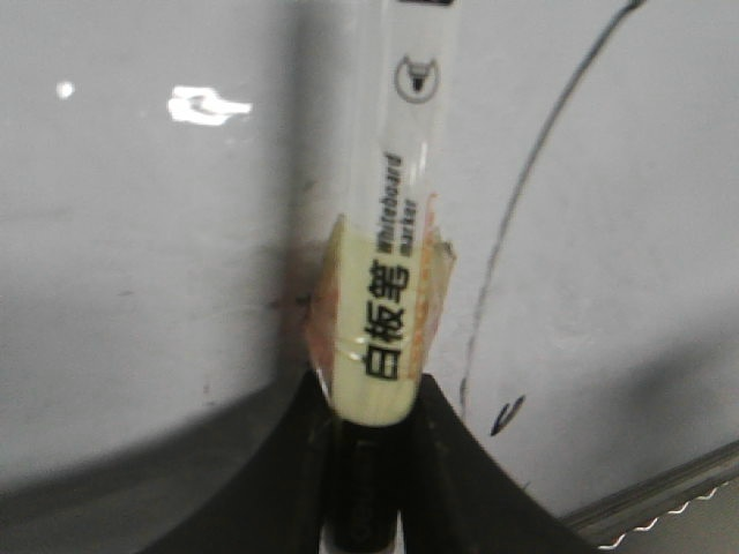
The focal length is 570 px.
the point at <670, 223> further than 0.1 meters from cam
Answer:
Yep.
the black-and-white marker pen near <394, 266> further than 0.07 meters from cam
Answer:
Yep.
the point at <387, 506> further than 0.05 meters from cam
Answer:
Yep.
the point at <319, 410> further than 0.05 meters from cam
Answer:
Yep.
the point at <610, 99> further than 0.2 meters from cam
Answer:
Nope.
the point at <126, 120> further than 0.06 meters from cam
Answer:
Yep.
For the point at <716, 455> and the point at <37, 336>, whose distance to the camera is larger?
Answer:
The point at <716, 455>.
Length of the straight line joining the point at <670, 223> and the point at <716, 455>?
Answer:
About 0.151 meters.
